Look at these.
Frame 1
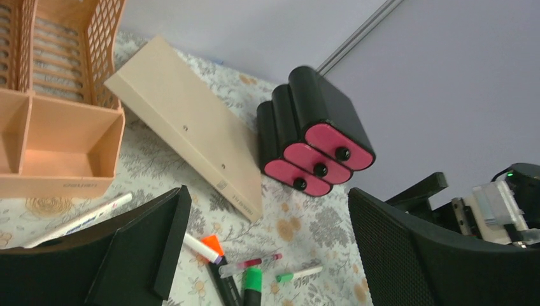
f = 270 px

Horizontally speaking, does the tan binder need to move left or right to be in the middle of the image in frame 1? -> Right
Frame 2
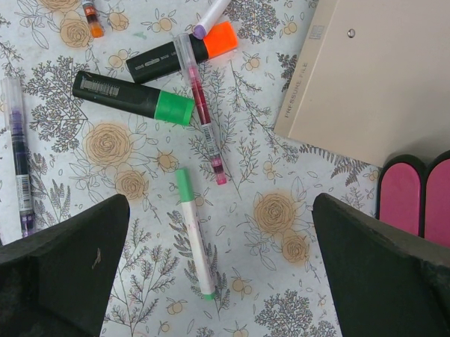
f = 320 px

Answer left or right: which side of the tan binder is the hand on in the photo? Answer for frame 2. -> Left
